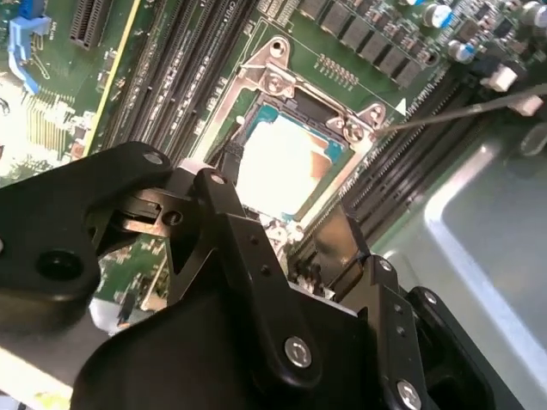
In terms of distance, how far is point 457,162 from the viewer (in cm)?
18.4

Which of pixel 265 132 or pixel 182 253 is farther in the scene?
pixel 265 132

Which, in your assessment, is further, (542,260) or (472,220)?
(472,220)

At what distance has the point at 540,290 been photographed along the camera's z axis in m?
0.135

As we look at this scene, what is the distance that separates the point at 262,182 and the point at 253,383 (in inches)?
4.76

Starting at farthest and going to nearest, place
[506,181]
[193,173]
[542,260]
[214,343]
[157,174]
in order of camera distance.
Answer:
[506,181]
[542,260]
[193,173]
[157,174]
[214,343]

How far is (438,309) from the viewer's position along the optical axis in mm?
109

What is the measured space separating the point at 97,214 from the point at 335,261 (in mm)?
88

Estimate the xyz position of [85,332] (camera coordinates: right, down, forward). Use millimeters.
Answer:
(-34, 23, 60)

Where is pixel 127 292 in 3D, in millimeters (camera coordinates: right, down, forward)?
(-95, 57, 221)

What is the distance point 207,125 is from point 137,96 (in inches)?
1.28

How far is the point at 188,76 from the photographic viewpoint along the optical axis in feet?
0.474

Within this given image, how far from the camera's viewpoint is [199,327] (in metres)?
0.067

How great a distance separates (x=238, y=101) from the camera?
0.502ft

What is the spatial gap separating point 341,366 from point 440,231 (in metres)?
0.137

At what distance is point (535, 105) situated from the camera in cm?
14.8

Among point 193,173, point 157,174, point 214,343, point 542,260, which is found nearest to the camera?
point 214,343

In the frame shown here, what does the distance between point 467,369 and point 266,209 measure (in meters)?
0.118

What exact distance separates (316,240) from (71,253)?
10.9 centimetres

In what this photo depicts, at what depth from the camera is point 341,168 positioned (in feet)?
0.583

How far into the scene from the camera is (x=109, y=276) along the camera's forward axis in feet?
0.694

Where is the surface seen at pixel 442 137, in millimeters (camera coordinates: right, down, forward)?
(86, -35, 172)

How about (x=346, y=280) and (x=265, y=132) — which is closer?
(x=346, y=280)
